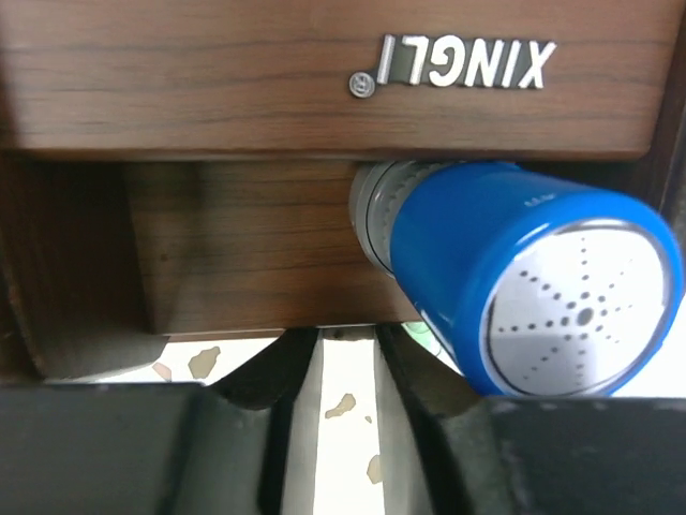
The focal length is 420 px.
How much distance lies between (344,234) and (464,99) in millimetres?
49

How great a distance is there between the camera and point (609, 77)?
0.060 meters

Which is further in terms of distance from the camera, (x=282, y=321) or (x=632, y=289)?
(x=282, y=321)

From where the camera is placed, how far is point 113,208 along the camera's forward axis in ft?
0.273

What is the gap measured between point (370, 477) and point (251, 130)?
229mm

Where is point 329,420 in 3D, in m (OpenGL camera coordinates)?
(-0.012, -0.082, -0.222)

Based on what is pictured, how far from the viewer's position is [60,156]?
55 mm

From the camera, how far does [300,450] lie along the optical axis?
0.304 ft

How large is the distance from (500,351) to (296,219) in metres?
0.058

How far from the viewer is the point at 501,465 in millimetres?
38

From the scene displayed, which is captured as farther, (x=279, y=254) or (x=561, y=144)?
(x=279, y=254)

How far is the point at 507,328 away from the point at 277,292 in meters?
0.064

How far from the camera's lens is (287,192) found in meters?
0.096

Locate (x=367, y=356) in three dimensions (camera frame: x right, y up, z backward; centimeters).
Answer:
(0.8, -4.7, -21.5)

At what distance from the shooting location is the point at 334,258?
0.103m

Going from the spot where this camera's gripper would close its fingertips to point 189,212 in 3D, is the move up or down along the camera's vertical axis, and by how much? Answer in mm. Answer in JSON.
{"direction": "up", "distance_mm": 29}

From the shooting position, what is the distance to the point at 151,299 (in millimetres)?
100

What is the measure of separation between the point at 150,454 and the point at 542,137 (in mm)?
62

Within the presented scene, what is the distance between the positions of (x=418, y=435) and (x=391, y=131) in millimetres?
44

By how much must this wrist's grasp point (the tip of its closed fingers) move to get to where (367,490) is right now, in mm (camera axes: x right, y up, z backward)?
(10, -111, -90)

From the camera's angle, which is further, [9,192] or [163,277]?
[163,277]

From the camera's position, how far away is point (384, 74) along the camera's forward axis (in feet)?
0.181

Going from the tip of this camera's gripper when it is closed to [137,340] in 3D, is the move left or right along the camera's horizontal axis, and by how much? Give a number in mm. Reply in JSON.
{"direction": "left", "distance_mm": 47}

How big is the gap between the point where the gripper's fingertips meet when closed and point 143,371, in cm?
11.5

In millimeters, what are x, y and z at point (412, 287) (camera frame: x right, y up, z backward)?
(10, -4, -69)
